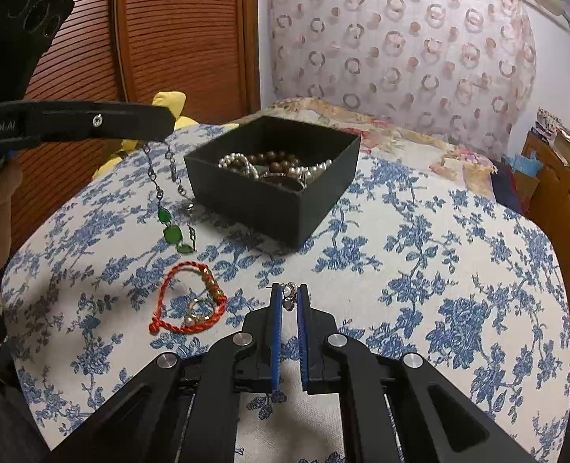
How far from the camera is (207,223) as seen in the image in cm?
22.6

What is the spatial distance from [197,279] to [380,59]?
208.8cm

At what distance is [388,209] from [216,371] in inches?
8.71

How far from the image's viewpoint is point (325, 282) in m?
0.176

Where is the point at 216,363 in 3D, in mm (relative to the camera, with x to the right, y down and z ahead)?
(-22, 42, 67)

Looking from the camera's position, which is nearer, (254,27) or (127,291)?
(127,291)

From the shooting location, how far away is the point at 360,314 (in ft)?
0.510

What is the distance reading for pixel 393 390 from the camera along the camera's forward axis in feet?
0.203

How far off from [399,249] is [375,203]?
6.5 centimetres

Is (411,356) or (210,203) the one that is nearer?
(411,356)

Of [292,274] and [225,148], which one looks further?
[225,148]

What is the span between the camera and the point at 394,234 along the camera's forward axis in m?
0.208

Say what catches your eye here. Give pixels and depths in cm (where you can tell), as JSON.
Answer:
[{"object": "green-stone chain necklace", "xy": [173, 235]}, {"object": "black open box", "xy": [275, 199], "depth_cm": 17.3}, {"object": "small pearl earring", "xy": [289, 296], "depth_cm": 12.3}, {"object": "red cord bracelet", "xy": [190, 301]}, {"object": "blue-floral tablecloth", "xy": [429, 250], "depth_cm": 19.3}]

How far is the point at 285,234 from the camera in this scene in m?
0.193

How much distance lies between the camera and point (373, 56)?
4.873 feet

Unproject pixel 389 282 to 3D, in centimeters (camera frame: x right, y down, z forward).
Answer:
(8.0, 3.9, 17.2)

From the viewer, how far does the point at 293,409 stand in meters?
0.113

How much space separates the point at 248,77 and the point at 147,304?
143.7cm
